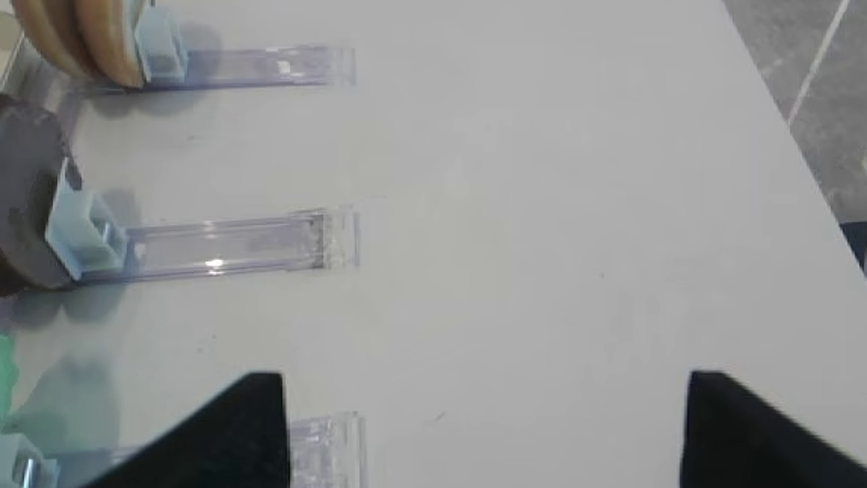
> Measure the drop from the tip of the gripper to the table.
Approx. 20 cm.
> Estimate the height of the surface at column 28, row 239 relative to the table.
Approx. 5 cm.
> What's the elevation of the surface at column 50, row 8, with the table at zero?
Approx. 8 cm.
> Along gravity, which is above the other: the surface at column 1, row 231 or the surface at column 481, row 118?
The surface at column 1, row 231.
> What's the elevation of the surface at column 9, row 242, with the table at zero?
Approx. 6 cm.
